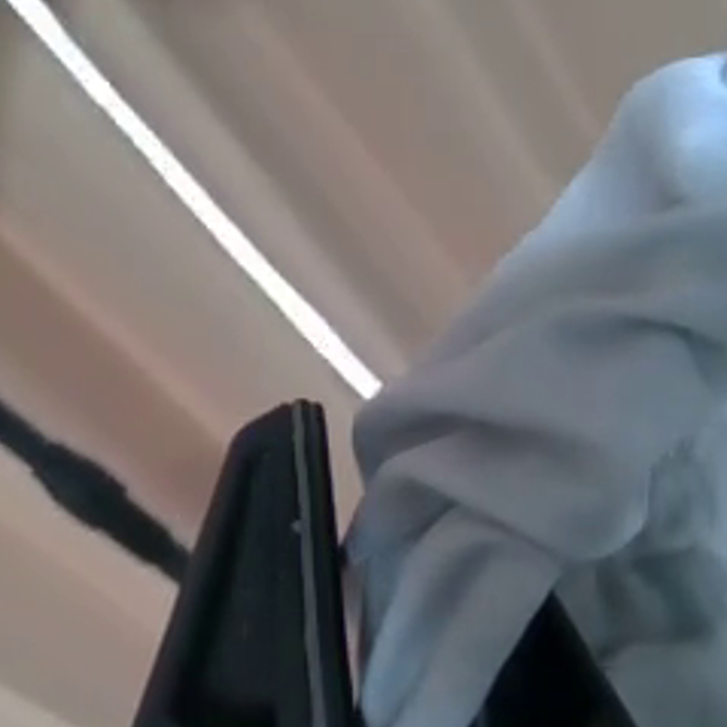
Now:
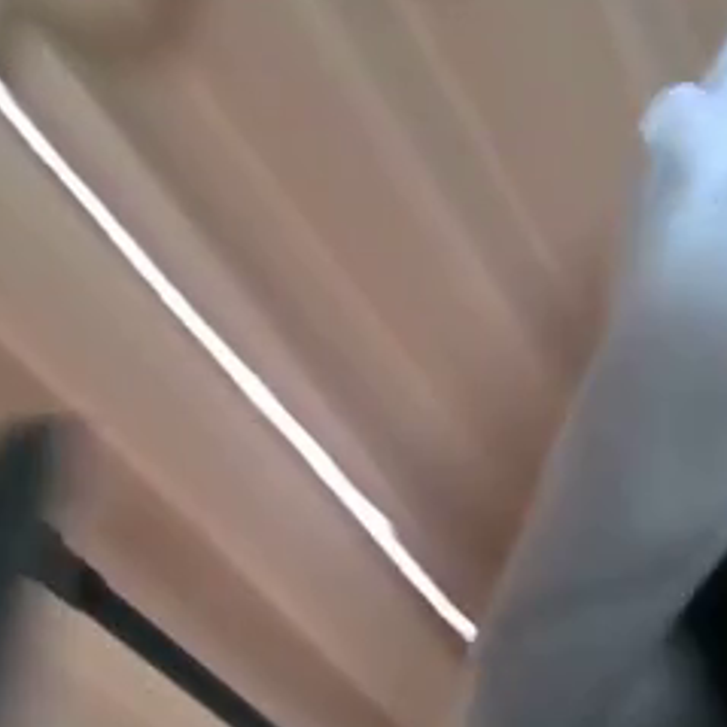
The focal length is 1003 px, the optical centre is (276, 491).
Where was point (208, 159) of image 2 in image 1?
[263, 88]
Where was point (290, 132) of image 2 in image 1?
[348, 56]
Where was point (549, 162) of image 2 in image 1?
[621, 80]
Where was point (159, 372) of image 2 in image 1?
[217, 314]
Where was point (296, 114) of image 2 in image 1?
[354, 36]
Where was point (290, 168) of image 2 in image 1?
[349, 95]
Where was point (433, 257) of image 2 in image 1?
[499, 185]
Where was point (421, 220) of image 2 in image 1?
[486, 146]
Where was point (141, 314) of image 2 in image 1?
[197, 254]
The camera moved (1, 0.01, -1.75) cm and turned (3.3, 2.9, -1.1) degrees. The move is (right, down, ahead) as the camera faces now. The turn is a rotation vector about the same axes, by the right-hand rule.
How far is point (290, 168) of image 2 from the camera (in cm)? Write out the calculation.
Match in image 1: (349, 95)
Lens distortion: small
With the camera's turn undone = (349, 95) rotated by (-3.3, -2.9, 1.1) degrees = (304, 162)
Parallax in x = 304 − 290 = 14 px
Pixels from centre = 304 − 276 = 28 px
Depth = (focal length × move right − pixels from centre × move ahead) ÷ parallax = (1003 × 1 − 28 × (-1.75)) ÷ 14 = (1003 − (-49)) ÷ 14 = 1052 ÷ 14 = 75.1 cm
